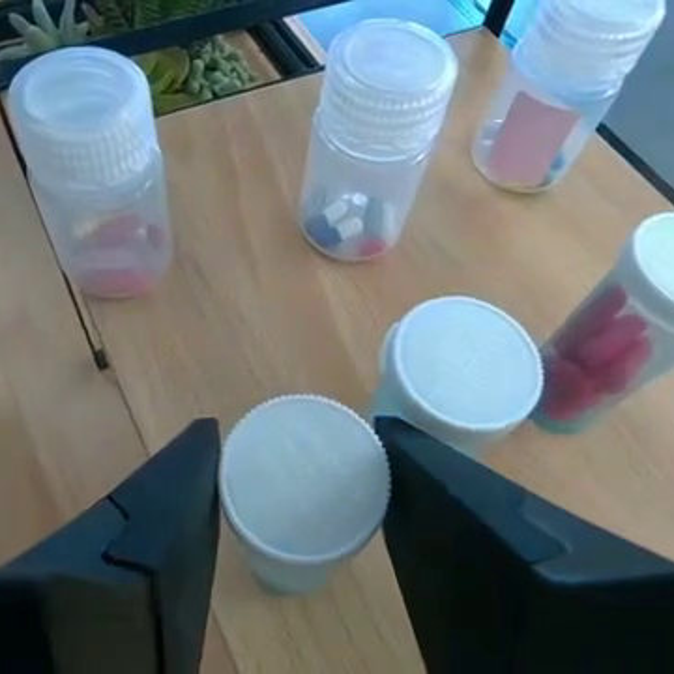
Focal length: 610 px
<question>distance from camera to the cap seen at (79, 102)? Round it. Say it as you would aloud.</question>
<answer>Thirteen centimetres</answer>
<question>Is the cap seen at (79, 102) more than 6 centimetres wide, edge to edge?</question>
<answer>No</answer>
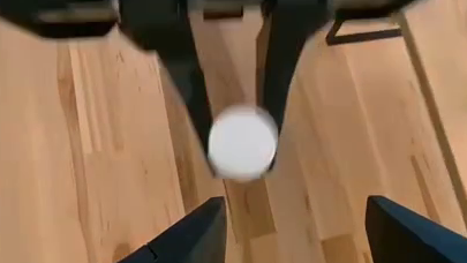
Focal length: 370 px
<question>distance from camera to the white cap seen at (242, 136)? Round it. Say it as you would aloud.</question>
<answer>Fourteen centimetres</answer>
<question>Is the white cap seen at (242, 136) more than 1.1 centimetres wide, edge to edge?</question>
<answer>Yes</answer>
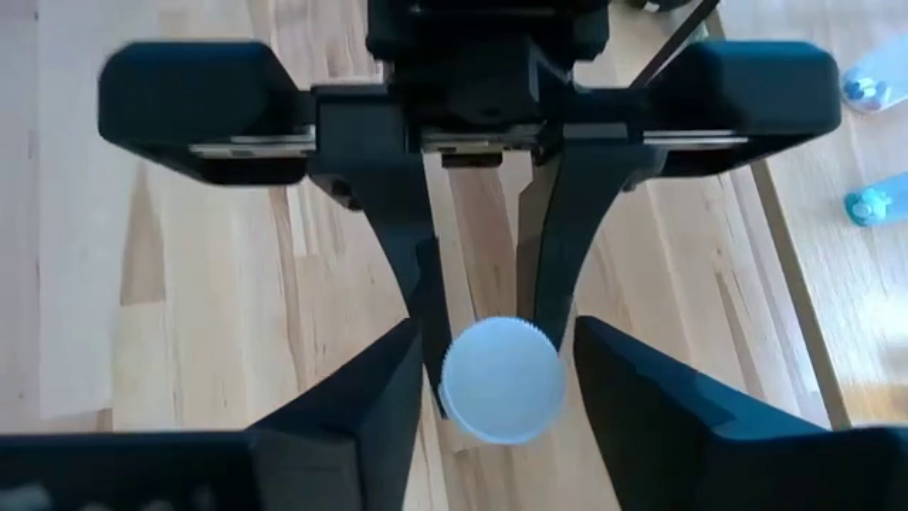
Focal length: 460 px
<question>distance from camera to the white cap seen at (502, 369)? Round it. Say it as you would aloud.</question>
<answer>Ten centimetres</answer>
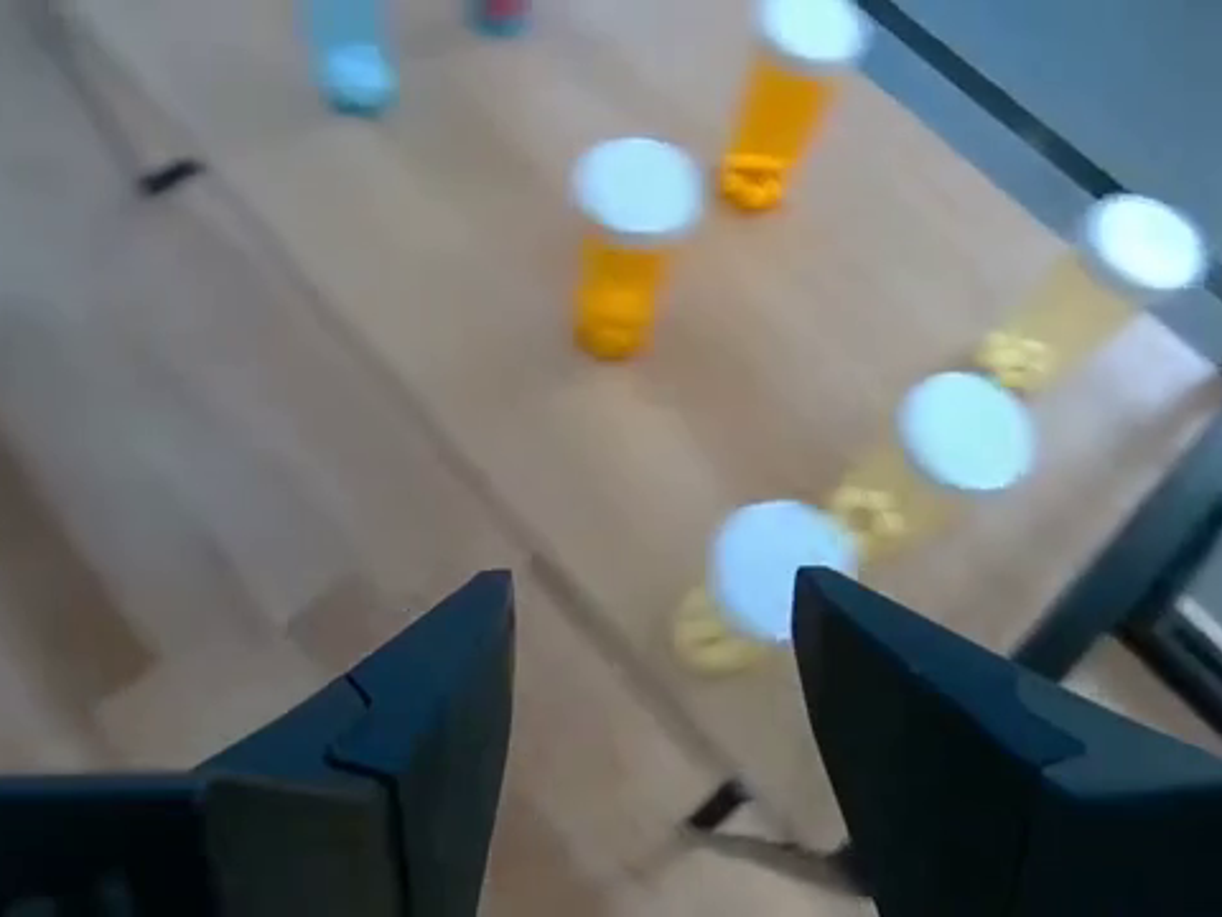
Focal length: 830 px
<question>distance from camera to the white cap seen at (966, 421)? Round it. Say it as you would aloud.</question>
<answer>Seventeen centimetres</answer>
